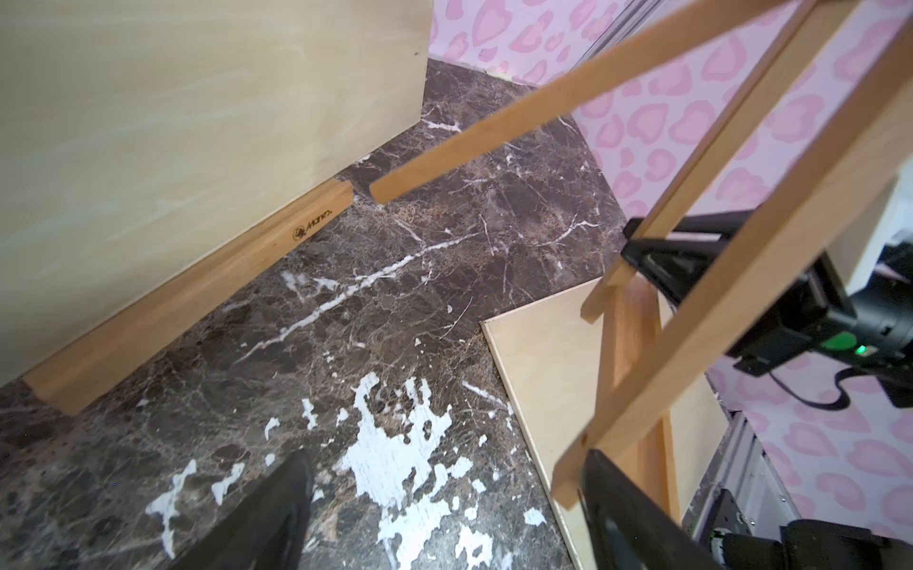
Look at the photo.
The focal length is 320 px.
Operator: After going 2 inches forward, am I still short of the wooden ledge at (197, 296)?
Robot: yes
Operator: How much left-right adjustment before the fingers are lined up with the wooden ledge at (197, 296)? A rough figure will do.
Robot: 5 inches to the left
